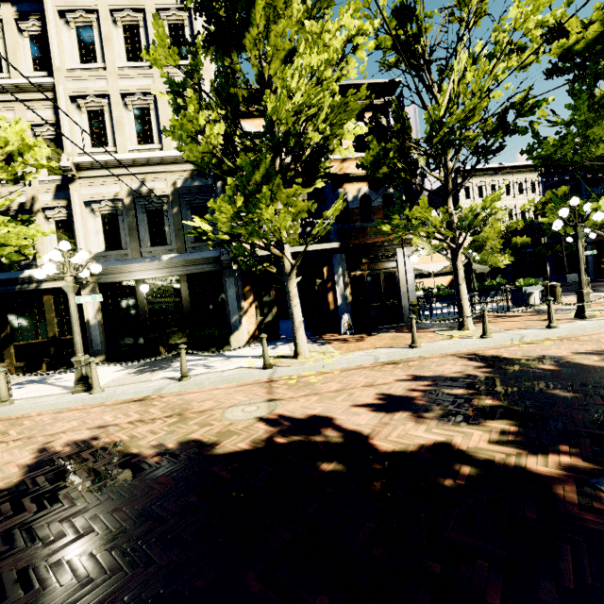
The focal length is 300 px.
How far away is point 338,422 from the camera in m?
4.36

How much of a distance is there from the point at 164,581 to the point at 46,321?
40.8 feet

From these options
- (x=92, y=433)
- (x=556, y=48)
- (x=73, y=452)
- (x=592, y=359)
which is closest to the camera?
(x=73, y=452)

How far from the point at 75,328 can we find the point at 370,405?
714 cm

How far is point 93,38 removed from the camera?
432 inches

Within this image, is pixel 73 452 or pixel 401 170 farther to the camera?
pixel 401 170

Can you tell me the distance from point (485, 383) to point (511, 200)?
38.4 metres

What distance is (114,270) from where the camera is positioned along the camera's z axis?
10.8 m

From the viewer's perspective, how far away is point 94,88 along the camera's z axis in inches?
425

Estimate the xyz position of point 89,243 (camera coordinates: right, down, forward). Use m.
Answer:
(-7.74, -2.15, 10.98)

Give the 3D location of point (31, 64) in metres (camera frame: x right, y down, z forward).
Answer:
(-9.85, -8.65, 11.00)

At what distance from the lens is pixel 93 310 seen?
11.0 m

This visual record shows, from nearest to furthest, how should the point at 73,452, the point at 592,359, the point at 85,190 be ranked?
1. the point at 73,452
2. the point at 592,359
3. the point at 85,190

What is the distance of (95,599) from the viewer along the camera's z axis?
2.06 meters

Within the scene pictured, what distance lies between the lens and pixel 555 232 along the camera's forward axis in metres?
25.7

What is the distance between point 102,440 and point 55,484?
3.75 ft

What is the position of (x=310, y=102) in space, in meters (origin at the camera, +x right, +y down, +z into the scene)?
(0.15, -3.77, 5.70)

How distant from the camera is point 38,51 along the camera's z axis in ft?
36.2

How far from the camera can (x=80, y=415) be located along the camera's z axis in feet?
19.8

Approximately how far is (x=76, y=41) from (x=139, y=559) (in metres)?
15.8

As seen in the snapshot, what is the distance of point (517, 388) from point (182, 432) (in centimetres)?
532

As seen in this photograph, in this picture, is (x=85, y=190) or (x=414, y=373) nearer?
(x=414, y=373)
